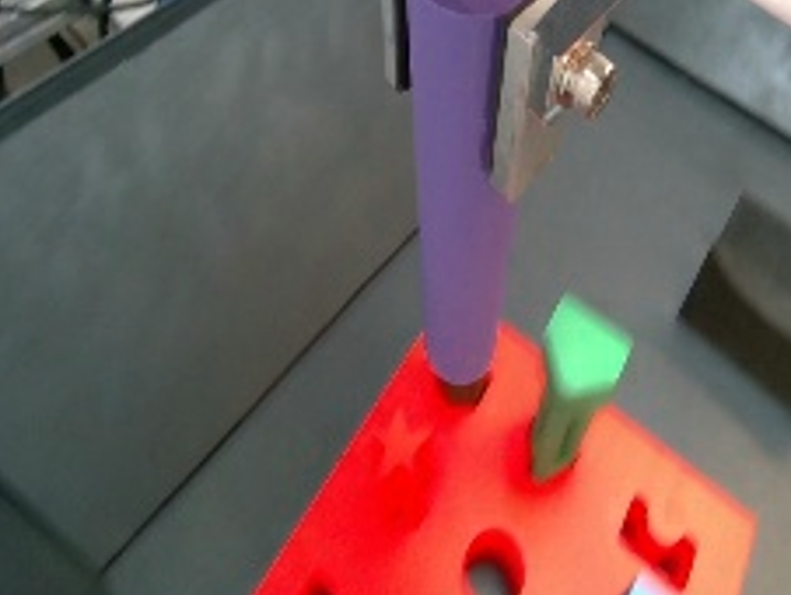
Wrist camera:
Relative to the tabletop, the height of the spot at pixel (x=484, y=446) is 4.9 centimetres.
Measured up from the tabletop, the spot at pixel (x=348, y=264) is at 2.0 centimetres.
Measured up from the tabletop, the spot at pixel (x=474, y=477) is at 5.0 centimetres.
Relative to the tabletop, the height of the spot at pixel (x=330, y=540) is 5.0 centimetres.
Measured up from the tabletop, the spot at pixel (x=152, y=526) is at 0.0 centimetres.
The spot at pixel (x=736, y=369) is 0.0 centimetres above the tabletop.
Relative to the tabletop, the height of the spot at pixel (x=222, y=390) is 2.1 centimetres.
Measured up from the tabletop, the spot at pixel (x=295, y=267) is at 3.9 centimetres.
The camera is 40.0 centimetres above the tabletop.
